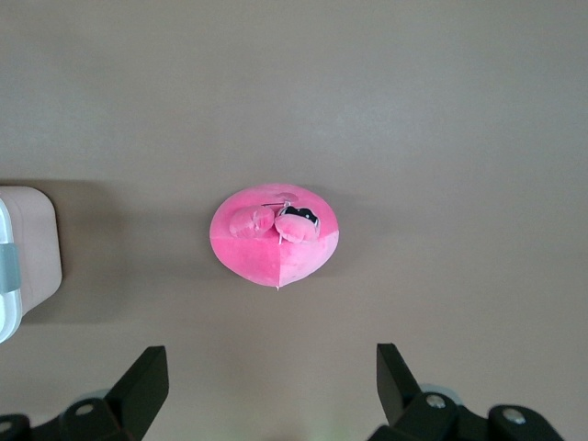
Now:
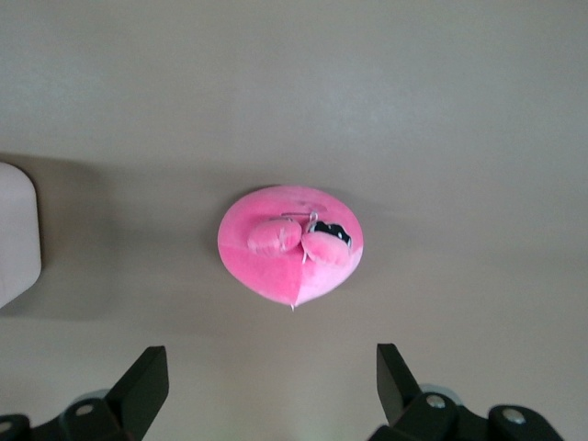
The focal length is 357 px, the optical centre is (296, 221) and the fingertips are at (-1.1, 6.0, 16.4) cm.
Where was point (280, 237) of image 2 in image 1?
[253, 219]
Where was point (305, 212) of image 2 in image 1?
[280, 202]
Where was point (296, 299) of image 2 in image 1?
[279, 280]
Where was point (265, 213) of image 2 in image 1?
[246, 206]
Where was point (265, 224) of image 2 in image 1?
[242, 211]
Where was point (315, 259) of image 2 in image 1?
[288, 238]
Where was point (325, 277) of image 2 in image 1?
[302, 256]
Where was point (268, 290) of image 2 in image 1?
[254, 274]
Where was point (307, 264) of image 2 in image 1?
[283, 244]
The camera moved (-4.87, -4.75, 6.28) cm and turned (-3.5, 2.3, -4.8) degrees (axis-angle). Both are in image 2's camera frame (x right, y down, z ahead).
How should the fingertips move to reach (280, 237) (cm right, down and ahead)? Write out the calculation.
In image 1: (253, 219)
Lens distortion: small
Corrected for the turn = (253, 219) rotated by (3.5, -2.3, 4.8) degrees = (240, 193)
Disparity in y = 193 − 237 = -44 px
Pixels from centre = 193 − 221 = -28 px
Depth = (focal length × move down − pixels from centre × move ahead) / disparity = (357 × (-4.75) − (-28) × 6.28) / (-44) = (-1695.75 − (-175.84)) / (-44) = -1519.91 / (-44) = 34.5 cm
Right of the camera = (x − centre x) × depth / focal length = (280 − 296) × 34.5 / 357 = -1.5 cm
Down from the camera = (y − centre y) × depth / focal length = (237 − 221) × 34.5 / 357 = 1.5 cm
Offset = (right, down, depth) − fingertips = (-1.5, 1.5, 34.5) − (-1.1, 6.0, 16.4) = (-0.4, -4.5, 18.1) cm
Is that point where the fingertips would close? no
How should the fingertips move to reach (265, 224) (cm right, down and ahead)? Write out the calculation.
In image 1: (242, 211)
Lens distortion: small
Corrected for the turn = (242, 211) rotated by (3.5, -2.3, 4.8) degrees = (229, 184)
Disparity in y = 184 − 224 = -40 px
Pixels from centre = 184 − 221 = -37 px
Depth = (focal length × move down − pixels from centre × move ahead) / disparity = (357 × (-4.75) − (-37) × 6.28) / (-40) = (-1695.75 − (-232.36)) / (-40) = -1463.39 / (-40) = 36.6 cm
Right of the camera = (x − centre x) × depth / focal length = (265 − 296) × 36.6 / 357 = -3.2 cm
Down from the camera = (y − centre y) × depth / focal length = (224 − 221) × 36.6 / 357 = 0.3 cm
Offset = (right, down, depth) − fingertips = (-3.2, 0.3, 36.6) − (-1.1, 6.0, 16.4) = (-2.1, -5.7, 20.2) cm
Is that point where the fingertips would close? no
